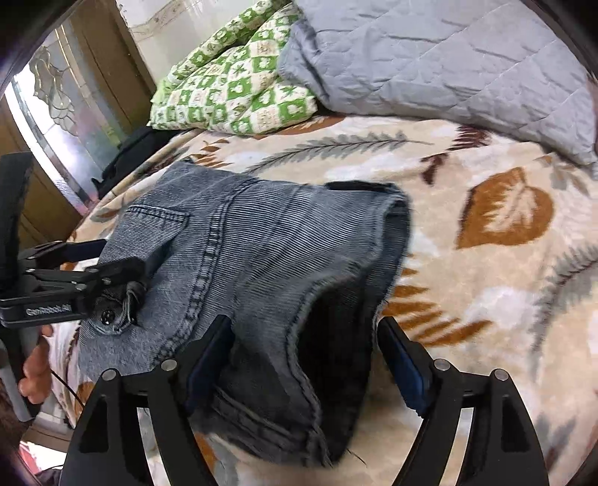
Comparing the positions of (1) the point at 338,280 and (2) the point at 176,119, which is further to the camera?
(2) the point at 176,119

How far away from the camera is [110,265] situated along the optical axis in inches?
4.88

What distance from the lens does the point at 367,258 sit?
0.347 feet

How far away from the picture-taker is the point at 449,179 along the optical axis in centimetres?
19.4

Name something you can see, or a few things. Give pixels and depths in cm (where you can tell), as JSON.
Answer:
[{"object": "pants", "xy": [262, 254], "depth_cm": 12.8}, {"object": "waistband buttons", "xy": [108, 317]}]

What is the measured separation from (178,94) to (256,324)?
0.52 meters

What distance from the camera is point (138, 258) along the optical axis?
0.14m

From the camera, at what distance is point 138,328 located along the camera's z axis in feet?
0.40

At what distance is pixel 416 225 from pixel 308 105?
265 millimetres

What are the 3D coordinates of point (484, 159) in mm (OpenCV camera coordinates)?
(217, -116, 194)

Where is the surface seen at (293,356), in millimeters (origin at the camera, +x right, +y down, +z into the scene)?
(-4, 38, 82)

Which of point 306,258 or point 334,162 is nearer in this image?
point 306,258

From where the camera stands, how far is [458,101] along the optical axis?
21.7 centimetres

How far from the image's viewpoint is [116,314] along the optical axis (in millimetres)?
126

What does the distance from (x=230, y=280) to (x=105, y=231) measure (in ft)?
1.28

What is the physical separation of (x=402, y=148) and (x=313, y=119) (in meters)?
0.18

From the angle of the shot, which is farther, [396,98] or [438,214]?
[396,98]

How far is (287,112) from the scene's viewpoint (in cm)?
31.2
